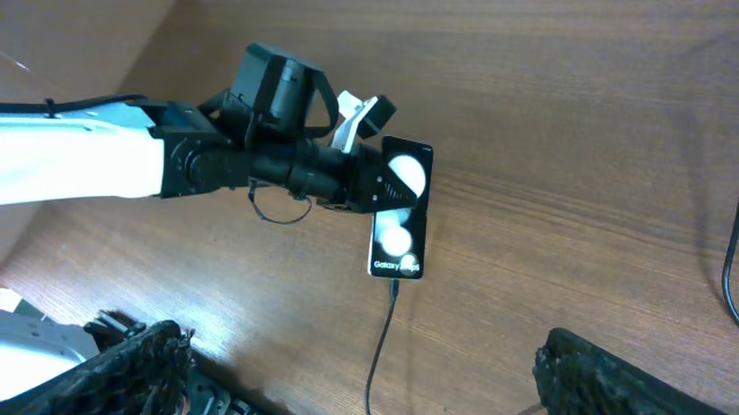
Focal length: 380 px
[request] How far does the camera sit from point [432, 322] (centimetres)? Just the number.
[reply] 42.6
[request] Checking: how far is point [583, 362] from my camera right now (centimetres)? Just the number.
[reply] 7.8
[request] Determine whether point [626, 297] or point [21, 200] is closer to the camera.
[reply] point [21, 200]
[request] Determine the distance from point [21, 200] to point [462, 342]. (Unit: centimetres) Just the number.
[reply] 39.6
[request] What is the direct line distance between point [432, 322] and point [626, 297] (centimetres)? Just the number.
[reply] 19.7
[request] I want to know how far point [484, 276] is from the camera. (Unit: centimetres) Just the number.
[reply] 42.6
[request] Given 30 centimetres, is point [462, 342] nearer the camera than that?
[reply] No
